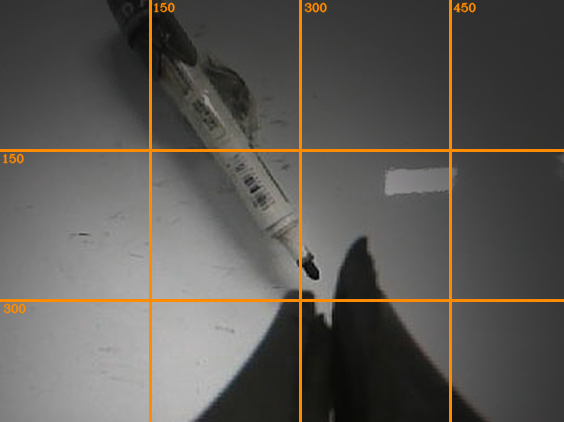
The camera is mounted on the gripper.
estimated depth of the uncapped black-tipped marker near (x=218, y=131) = 31 cm
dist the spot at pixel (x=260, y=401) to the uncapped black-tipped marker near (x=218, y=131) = 23 cm
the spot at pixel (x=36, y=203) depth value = 33 cm
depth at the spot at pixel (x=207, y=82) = 31 cm
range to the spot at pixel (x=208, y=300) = 31 cm
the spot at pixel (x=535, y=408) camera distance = 31 cm
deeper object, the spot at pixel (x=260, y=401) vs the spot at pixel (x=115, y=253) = The spot at pixel (x=115, y=253)
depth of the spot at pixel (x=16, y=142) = 33 cm
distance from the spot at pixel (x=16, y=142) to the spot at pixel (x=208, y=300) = 10 cm
